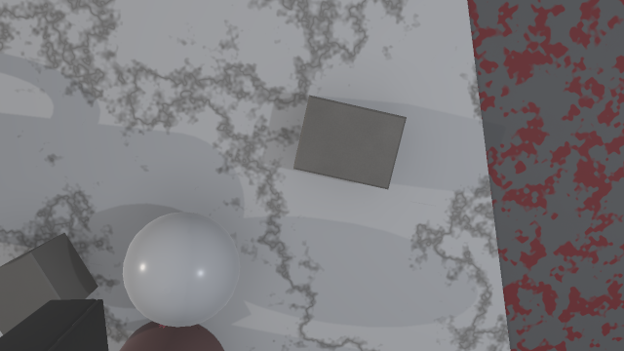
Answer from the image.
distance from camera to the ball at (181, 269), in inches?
roughly 10.2 in
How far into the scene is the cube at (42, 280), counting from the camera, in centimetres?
roughly 28.3 cm
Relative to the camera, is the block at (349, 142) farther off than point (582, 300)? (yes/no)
no
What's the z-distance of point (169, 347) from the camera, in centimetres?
roughly 29.1 cm
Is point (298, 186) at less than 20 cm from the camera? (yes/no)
no
